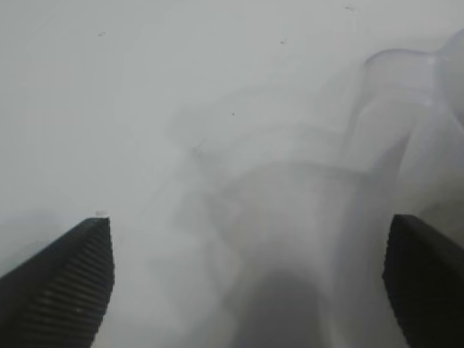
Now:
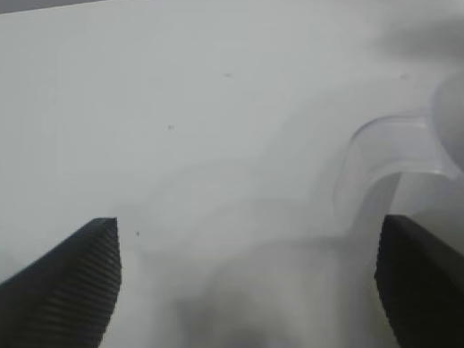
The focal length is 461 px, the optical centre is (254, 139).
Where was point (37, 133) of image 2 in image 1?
[179, 23]
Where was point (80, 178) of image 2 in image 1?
[201, 61]
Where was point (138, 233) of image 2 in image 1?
[232, 110]
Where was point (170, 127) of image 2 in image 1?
[284, 37]
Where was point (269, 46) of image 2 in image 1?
out of view
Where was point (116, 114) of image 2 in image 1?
[243, 19]
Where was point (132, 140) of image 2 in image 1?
[250, 41]
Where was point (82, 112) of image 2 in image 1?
[217, 13]
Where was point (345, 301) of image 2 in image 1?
[389, 201]
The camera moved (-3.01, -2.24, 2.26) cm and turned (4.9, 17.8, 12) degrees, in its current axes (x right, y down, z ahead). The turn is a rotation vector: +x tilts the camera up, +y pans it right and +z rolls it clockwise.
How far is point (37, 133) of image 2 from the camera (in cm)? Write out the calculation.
Match in image 1: (179, 23)
Lens distortion: small
Without the rotation = (179, 23) rotated by (-4.9, -17.8, -12) degrees = (1, 89)
Parallax in y = 89 - 133 = -44 px
Pixels from centre = 89 - 139 = -50 px
Depth = (focal length * move down - pixels from centre * move ahead) / parallax = (461 * (-2.24) - (-50) * 2.26) / (-44) = (-1032.64 - (-113)) / (-44) = -919.64 / (-44) = 20.9 cm
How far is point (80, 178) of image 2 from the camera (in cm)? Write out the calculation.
Match in image 1: (201, 61)
Lens distortion: small
Without the rotation = (201, 61) rotated by (-4.9, -17.8, -12) degrees = (35, 125)
Parallax in y = 125 - 178 = -53 px
Pixels from centre = 125 - 139 = -14 px
Depth = (focal length * move down - pixels from centre * move ahead) / parallax = (461 * (-2.24) - (-14) * 2.26) / (-53) = (-1032.64 - (-31.64)) / (-53) = -1001 / (-53) = 18.9 cm
